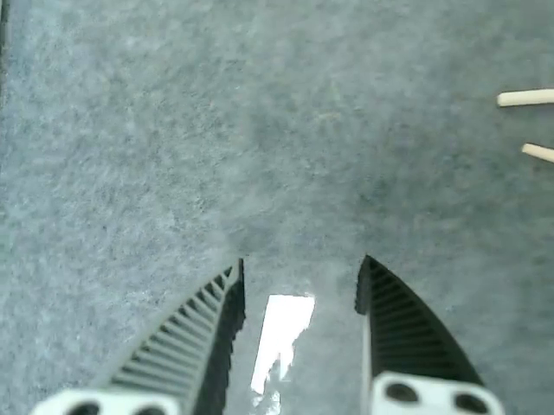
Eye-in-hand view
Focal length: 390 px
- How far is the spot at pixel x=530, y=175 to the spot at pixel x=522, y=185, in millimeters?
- ~5 mm
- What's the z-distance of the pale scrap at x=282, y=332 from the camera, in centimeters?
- ~19.8 cm
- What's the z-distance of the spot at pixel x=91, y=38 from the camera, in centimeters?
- ~21.5 cm
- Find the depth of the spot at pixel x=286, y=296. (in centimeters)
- ~19.7 cm
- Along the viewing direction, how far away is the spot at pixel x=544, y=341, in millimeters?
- ~173 mm
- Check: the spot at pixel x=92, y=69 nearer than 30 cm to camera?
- yes
